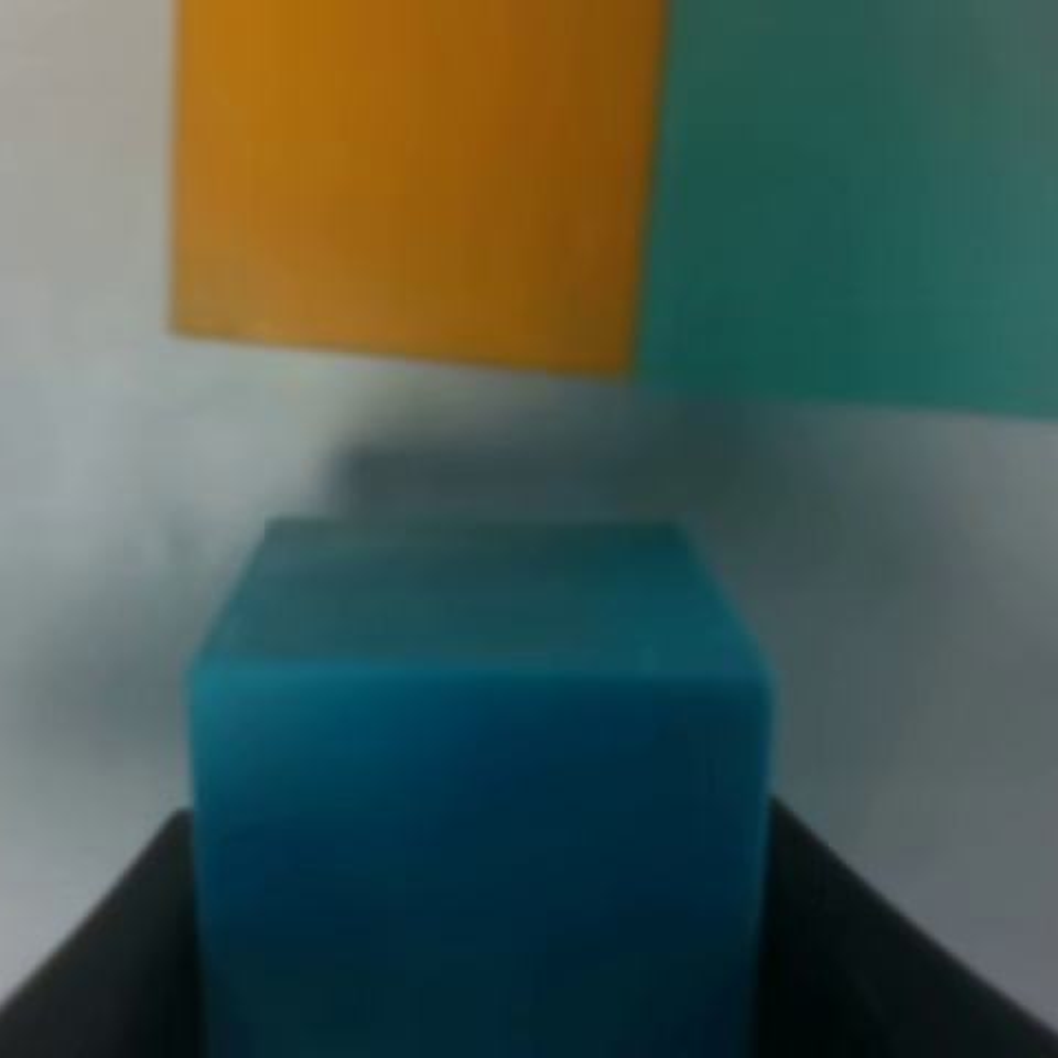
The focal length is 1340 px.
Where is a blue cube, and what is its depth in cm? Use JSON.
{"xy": [479, 748], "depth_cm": 9.8}
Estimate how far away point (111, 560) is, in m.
0.16
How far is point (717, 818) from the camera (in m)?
0.10
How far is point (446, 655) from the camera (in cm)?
10.0
